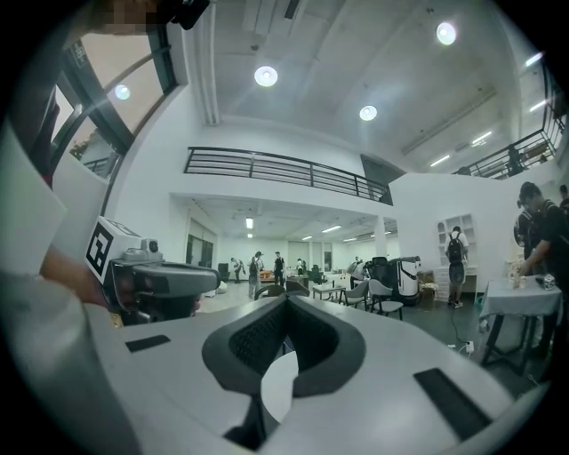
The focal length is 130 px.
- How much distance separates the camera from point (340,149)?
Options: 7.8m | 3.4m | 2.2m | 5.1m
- 5.1m
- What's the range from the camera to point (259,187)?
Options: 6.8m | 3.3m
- 3.3m
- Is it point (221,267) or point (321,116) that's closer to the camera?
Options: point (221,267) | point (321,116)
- point (321,116)
